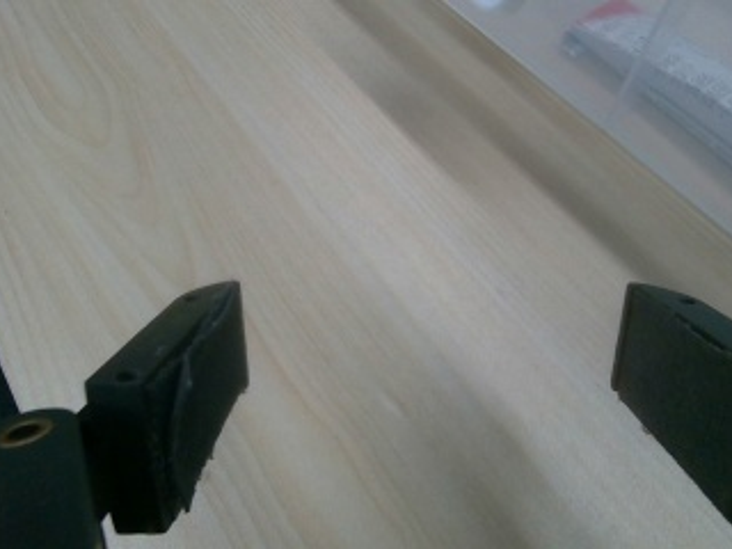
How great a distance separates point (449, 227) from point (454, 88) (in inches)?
2.48

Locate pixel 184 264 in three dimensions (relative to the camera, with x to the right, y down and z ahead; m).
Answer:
(-0.062, -0.003, 0.171)

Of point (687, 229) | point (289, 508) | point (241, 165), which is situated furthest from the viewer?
point (241, 165)

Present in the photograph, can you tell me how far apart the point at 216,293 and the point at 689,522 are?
0.135 m

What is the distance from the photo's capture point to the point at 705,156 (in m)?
0.171

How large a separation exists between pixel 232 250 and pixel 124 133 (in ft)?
0.240

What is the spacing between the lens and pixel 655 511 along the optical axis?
13.0 cm

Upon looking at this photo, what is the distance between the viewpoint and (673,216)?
0.165 meters

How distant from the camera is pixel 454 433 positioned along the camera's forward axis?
0.141 m

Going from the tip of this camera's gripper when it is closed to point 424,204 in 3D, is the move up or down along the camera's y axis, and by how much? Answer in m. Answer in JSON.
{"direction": "up", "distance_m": 0.033}

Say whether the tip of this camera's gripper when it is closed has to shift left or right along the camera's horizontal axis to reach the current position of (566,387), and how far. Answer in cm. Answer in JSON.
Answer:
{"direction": "right", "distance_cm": 4.6}

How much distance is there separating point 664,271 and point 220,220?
15.1 cm

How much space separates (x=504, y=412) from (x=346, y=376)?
0.156 feet

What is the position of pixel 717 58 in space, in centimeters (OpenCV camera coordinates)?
(12.4, -7.7, 17.1)

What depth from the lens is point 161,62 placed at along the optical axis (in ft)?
0.699

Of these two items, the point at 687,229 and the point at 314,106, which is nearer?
the point at 687,229

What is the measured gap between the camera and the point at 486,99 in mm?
191

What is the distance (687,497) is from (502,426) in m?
0.052

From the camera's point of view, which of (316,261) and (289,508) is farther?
(316,261)

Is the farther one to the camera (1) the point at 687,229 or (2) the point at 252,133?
(2) the point at 252,133

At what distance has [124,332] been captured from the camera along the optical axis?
0.532 ft

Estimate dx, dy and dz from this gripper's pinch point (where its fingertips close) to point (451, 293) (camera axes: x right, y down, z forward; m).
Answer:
(0.015, -0.002, 0.047)

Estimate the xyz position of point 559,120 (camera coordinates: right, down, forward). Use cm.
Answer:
(7.3, -5.8, 18.4)

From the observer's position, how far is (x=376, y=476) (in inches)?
5.44

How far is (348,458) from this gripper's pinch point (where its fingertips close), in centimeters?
5.5

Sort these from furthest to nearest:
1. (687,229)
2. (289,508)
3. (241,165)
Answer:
(241,165)
(687,229)
(289,508)

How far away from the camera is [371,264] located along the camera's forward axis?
16.6 centimetres
